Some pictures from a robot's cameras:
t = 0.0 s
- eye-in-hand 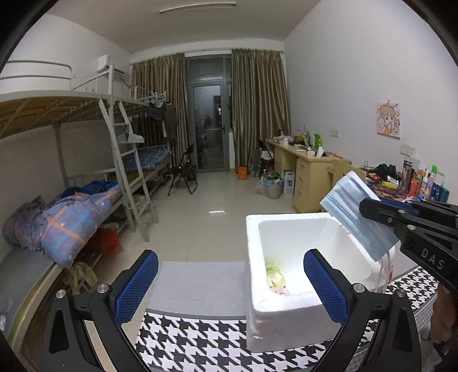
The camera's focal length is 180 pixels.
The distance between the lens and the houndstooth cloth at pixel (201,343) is 22.0 cm.
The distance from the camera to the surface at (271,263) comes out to 31.5 cm.
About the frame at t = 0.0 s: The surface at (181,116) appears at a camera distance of 322.5 cm.
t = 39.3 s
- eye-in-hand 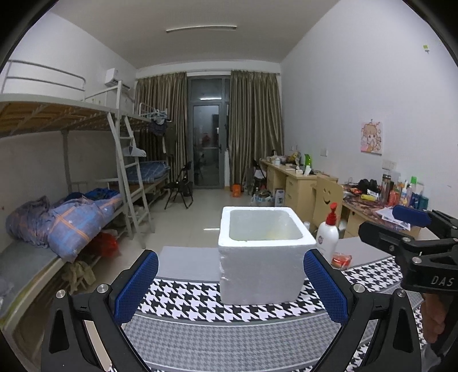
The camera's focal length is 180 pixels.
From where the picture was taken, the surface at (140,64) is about 275.2 cm away.
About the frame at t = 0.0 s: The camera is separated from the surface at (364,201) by 13.0 cm.
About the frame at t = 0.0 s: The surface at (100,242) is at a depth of 125.8 cm.
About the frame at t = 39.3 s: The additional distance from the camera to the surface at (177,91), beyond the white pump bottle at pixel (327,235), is 283.0 cm.
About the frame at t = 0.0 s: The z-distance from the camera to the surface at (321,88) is 191.3 cm.
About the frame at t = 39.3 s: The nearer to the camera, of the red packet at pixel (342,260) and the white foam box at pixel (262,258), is the white foam box.
